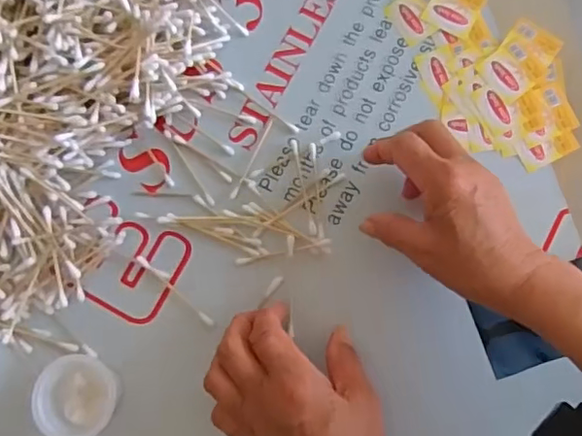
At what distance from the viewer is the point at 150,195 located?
1.484 feet

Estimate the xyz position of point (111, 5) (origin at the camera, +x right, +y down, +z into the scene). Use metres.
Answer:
(-0.125, -0.153, 0.432)

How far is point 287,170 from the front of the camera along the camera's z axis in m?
0.431

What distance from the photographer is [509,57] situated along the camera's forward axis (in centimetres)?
40.7

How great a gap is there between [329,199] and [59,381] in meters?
0.217

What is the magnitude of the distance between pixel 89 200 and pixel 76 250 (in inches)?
1.50

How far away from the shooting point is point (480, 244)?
314 mm

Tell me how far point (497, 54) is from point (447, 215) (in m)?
0.164

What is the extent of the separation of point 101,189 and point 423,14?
277 millimetres

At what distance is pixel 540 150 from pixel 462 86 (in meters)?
0.075

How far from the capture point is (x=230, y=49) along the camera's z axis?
453mm

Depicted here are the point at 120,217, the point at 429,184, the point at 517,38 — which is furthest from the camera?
the point at 120,217

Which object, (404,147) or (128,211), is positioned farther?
(128,211)

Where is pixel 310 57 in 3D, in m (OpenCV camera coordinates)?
(0.017, -0.125, 0.443)

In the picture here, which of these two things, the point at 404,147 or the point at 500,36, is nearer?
the point at 404,147

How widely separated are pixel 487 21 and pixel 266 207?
0.219 meters

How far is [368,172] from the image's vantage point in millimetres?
419

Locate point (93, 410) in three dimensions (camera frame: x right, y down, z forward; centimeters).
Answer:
(-12.7, 12.7, 41.6)

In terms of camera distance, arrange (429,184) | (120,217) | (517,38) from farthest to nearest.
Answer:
(120,217) → (517,38) → (429,184)

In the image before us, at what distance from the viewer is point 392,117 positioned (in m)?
0.423

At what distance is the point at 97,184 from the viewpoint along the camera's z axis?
1.504 ft

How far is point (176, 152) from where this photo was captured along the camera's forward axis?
1.476 ft

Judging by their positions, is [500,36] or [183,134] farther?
[183,134]
